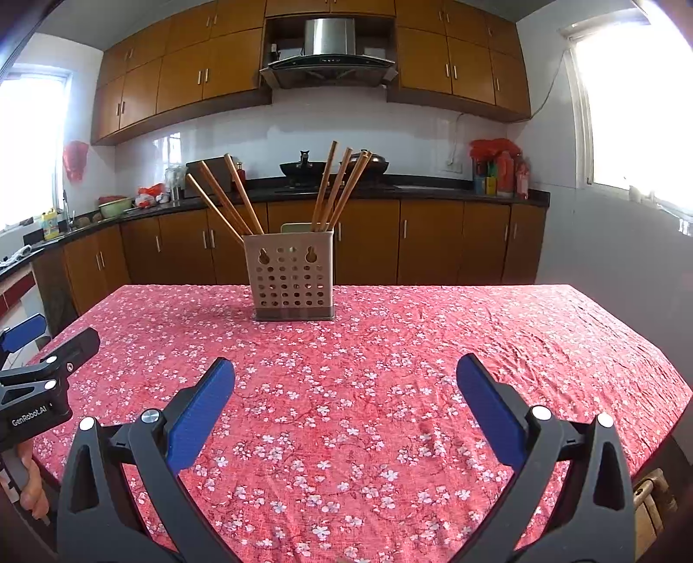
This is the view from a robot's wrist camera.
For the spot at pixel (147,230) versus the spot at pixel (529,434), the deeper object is the spot at pixel (147,230).
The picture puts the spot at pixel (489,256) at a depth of 64.6 inches.
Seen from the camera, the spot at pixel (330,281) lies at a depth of 16.0 inches.
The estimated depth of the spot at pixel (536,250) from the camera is 64.7 inches.
